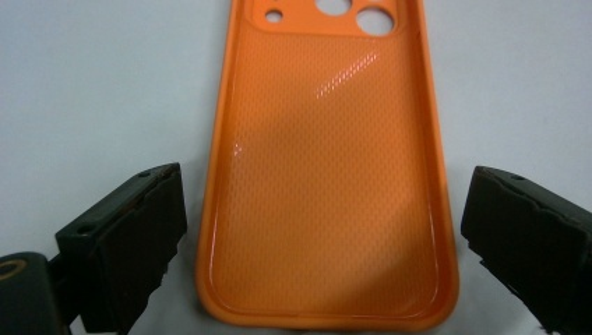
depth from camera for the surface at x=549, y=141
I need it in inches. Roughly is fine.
5 inches from the camera.

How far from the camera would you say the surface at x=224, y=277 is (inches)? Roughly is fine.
It's roughly 4 inches from the lens.

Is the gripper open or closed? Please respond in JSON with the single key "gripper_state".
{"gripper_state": "open"}

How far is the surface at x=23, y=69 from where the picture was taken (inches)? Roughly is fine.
Its depth is about 5 inches.

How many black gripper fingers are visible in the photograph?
Two fingers.

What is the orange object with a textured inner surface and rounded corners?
It is a phone case.

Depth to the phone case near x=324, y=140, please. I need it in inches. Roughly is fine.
About 4 inches from the camera.

